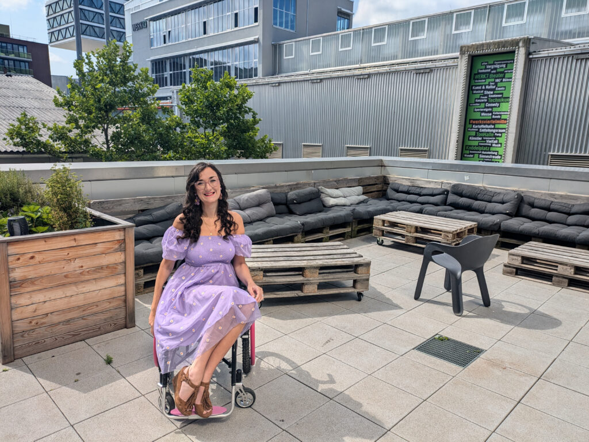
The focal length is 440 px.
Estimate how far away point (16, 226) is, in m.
3.857
